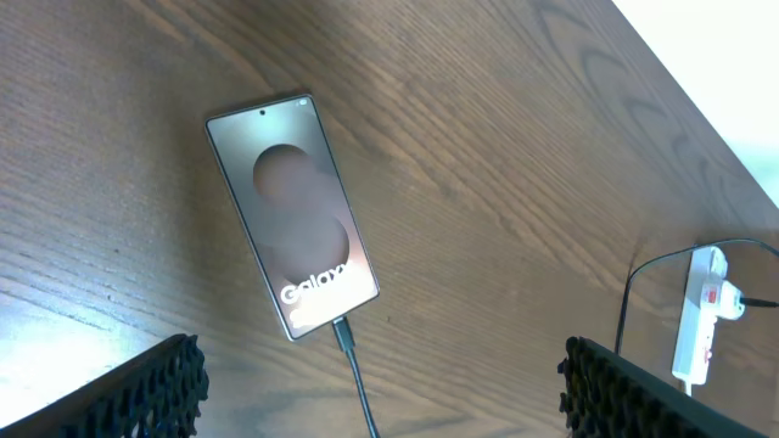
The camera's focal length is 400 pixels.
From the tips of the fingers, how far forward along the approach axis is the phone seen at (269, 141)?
19 cm
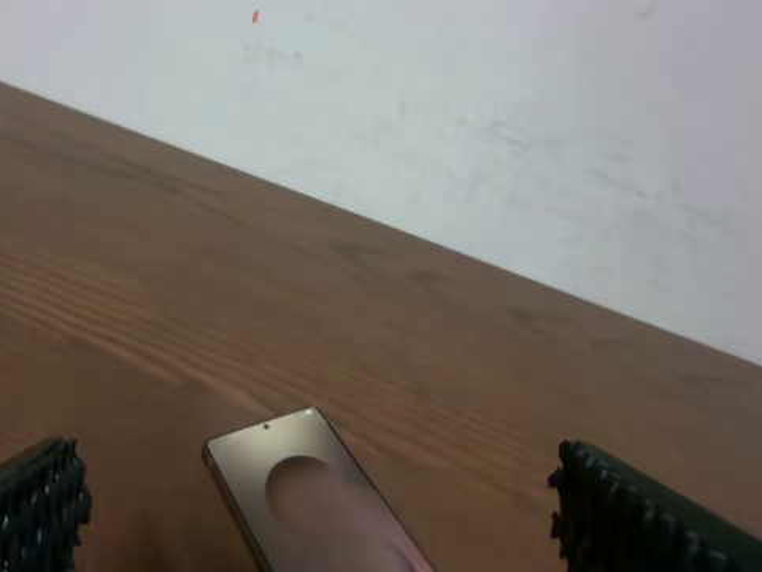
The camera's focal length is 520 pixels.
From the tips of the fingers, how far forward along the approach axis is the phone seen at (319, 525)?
11 cm
